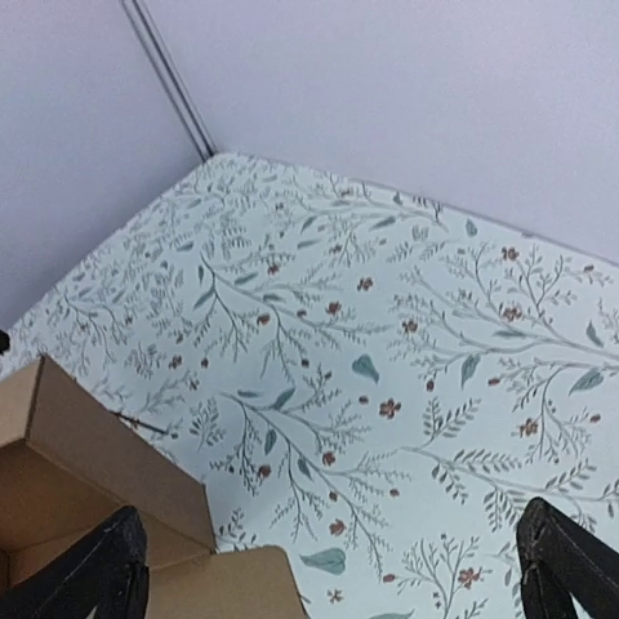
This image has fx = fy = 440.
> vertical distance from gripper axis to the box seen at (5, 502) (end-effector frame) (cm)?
down: 15.4
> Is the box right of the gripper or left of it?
left
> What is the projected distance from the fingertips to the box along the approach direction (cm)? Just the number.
10.5
